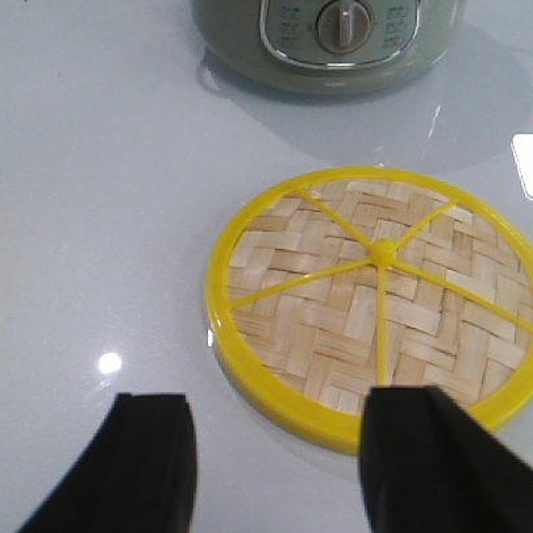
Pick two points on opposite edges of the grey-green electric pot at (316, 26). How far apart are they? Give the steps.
Physical span ≈ 21.6 cm
Edges: (199, 27), (457, 27)
Span in the image = 457 − 199 = 258 px
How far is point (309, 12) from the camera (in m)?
0.475
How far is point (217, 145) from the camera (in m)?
0.523
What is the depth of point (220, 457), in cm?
35.6
